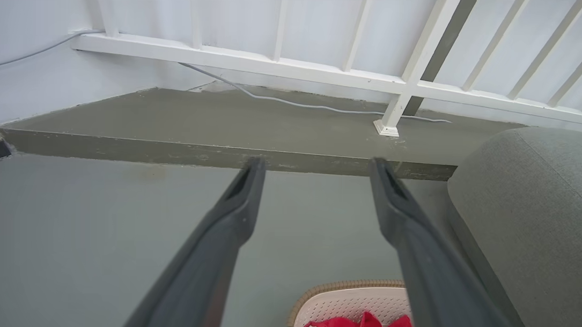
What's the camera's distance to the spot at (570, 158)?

Around 42.9 centimeters

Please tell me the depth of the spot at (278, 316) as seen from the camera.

Around 49.4 centimeters

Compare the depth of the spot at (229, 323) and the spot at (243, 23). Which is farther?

The spot at (243, 23)

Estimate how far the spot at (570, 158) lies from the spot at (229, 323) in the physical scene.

Around 68.1 centimeters

